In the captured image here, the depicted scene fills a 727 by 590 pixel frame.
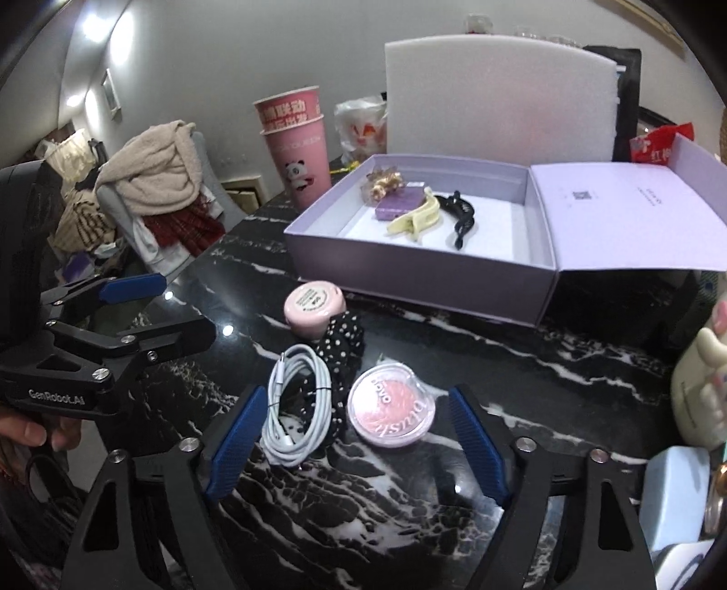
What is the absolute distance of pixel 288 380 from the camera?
0.18 m

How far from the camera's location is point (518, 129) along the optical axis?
262mm

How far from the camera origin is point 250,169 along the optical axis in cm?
90.0

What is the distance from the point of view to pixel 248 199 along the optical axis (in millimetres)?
965

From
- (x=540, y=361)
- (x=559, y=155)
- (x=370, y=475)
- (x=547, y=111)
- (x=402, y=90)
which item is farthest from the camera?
(x=402, y=90)

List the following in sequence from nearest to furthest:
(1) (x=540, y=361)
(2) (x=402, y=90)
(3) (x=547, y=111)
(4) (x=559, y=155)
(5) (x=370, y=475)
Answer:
(5) (x=370, y=475) < (1) (x=540, y=361) < (3) (x=547, y=111) < (4) (x=559, y=155) < (2) (x=402, y=90)

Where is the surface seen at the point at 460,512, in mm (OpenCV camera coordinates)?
(56, 111, 117)

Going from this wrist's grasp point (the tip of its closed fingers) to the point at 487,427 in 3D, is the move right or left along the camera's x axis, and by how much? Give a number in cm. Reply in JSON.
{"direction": "right", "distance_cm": 4.1}

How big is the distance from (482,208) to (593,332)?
20.8 cm

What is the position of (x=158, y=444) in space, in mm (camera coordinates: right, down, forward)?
(-165, 111, 168)

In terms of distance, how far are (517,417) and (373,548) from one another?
0.12 meters

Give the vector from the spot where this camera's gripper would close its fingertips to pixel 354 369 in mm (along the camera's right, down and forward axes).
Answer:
(-4, 5, 64)

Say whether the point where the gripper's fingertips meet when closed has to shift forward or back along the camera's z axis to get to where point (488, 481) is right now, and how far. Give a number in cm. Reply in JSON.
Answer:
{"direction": "back", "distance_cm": 6.4}

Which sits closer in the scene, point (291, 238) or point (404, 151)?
point (291, 238)

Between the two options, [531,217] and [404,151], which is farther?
[404,151]

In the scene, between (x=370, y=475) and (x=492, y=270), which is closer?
(x=370, y=475)

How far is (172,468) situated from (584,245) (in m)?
0.25

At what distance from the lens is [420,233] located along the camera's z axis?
290 mm

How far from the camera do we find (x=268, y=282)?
0.28 m

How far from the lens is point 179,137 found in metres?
0.67

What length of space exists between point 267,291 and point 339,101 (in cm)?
59.2

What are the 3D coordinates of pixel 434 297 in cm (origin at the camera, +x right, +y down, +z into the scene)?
(6.0, -1.0, 21.4)

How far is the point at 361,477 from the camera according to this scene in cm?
14.2

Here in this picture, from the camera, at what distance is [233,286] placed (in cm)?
29.1

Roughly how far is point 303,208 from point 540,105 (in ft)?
1.16

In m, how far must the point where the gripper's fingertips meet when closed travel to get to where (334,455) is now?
0.06

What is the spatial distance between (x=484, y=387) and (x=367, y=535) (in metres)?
0.12
